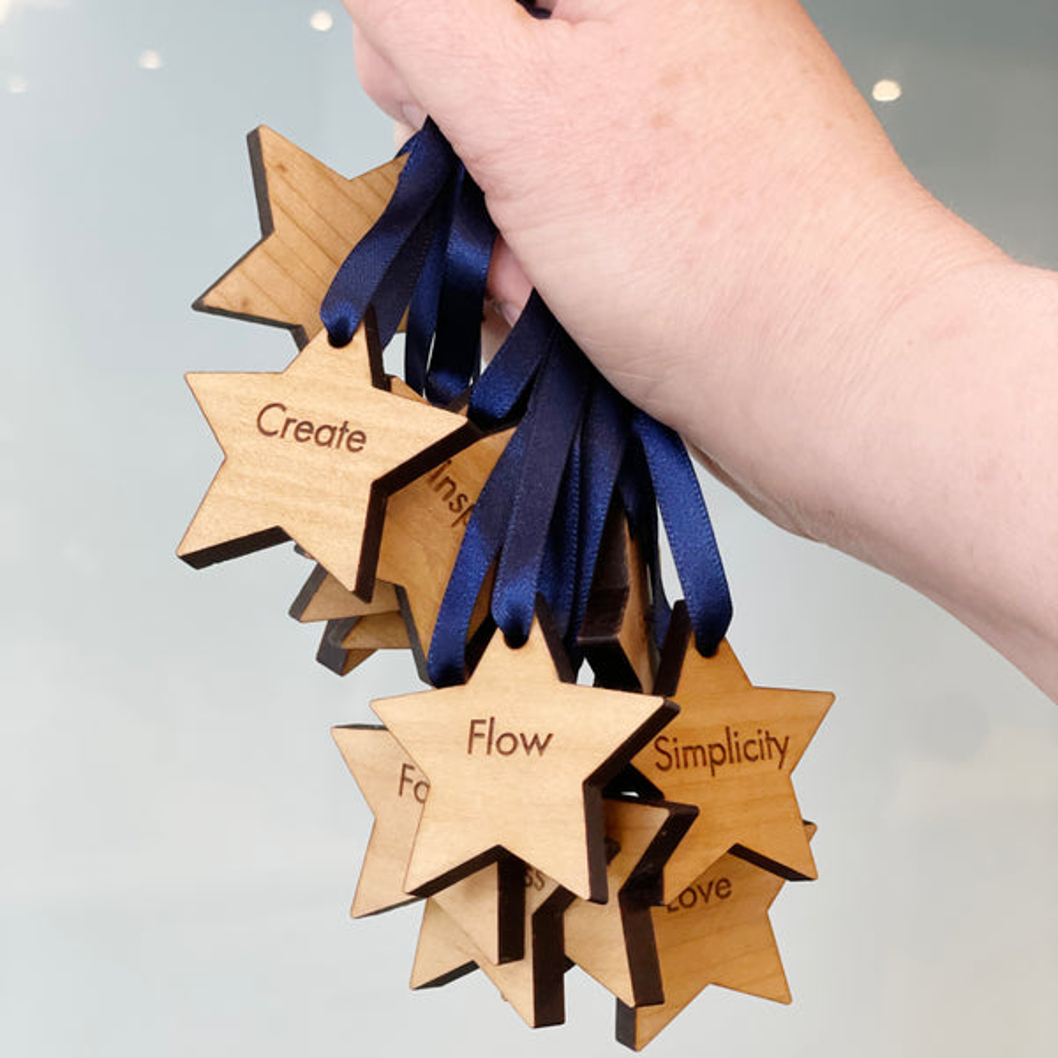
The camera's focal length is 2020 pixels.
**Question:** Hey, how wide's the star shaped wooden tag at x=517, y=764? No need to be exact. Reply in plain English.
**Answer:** 2 inches or so.

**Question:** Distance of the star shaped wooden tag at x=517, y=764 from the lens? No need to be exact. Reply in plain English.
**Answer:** Maybe 17 inches.

